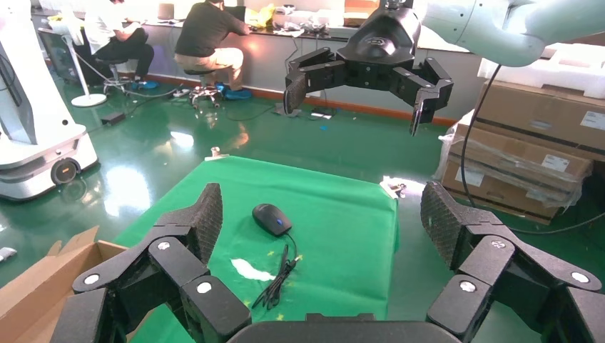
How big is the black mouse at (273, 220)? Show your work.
Real size ~ 9.8 cm
Opposite edges: (258, 205), (286, 234)
Size in the image = sqrt((286 - 258)**2 + (234 - 205)**2) = 40 px
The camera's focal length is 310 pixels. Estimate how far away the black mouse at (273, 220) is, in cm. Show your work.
Depth = focal length * real size / size in the image = 310 * 9.8 / 40 = 76.0 cm
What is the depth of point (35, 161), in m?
1.88
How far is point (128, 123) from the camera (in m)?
2.84
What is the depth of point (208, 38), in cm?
279.4
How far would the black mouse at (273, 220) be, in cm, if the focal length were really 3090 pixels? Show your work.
Depth = focal length * real size / size in the image = 3090 * 9.8 / 40 = 757.1 cm
